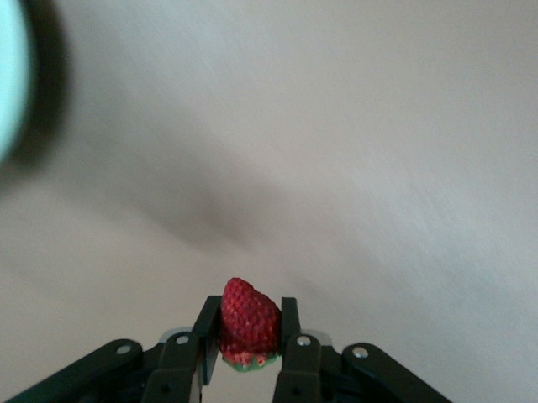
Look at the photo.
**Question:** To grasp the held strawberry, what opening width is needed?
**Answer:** 2.5 centimeters

